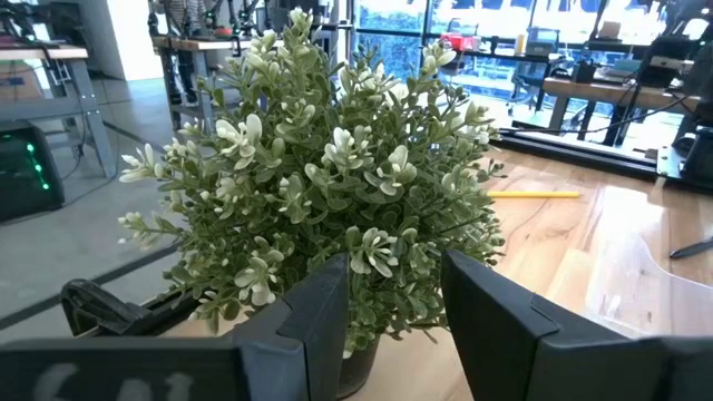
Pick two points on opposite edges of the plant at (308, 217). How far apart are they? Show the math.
Physical size ~ 14.8 cm
Edge pixels: (198, 317), (454, 88)
Size in the image = sqrt((454 - 198)**2 + (317 - 88)**2) = 343 px
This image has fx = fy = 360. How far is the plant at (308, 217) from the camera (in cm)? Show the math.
Distance = focal length * physical size / size in the image = 360 * 14.8 / 343 = 15.5 cm
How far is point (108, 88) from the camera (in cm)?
405.8
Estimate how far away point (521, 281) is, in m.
0.363
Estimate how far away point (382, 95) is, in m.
0.159
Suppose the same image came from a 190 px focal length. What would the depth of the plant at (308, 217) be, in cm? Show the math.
Distance = focal length * physical size / size in the image = 190 * 14.8 / 343 = 8.2 cm
